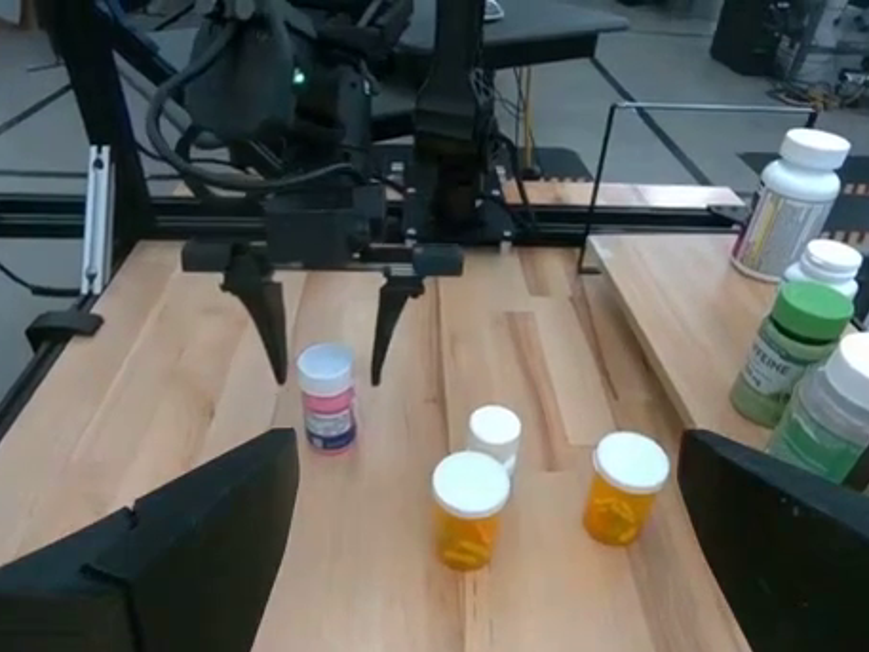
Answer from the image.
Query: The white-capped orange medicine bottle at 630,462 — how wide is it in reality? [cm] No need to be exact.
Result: about 4 cm
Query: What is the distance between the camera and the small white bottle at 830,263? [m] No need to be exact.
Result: about 0.47 m
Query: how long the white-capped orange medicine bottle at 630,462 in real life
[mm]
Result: about 73 mm
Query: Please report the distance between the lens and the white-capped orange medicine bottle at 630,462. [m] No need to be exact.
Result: about 0.38 m
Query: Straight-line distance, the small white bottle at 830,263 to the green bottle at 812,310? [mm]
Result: about 105 mm
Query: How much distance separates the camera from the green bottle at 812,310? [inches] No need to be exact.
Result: about 15 in
